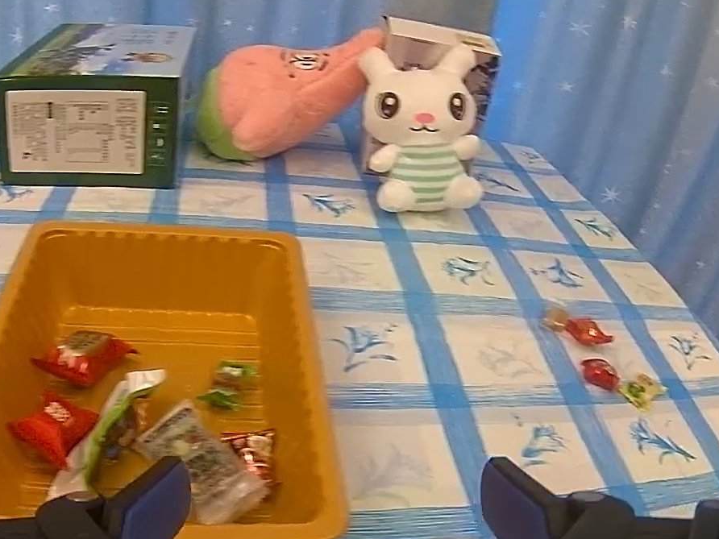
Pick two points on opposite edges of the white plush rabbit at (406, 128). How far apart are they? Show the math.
Real size ≈ 11.5 cm
Edge pixels: (367, 131), (472, 125)
Apparent size = √((472 - 367)² + (131 - 125)²) = 105 px
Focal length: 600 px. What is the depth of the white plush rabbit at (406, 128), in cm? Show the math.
Distance = focal length × real size / apparent size = 600 × 11.5 / 105 = 65.7 cm
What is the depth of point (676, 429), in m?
0.463
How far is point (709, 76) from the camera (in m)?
0.766
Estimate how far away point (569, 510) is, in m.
0.096
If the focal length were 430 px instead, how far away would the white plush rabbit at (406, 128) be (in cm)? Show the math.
Distance = focal length × real size / apparent size = 430 × 11.5 / 105 = 47.1 cm
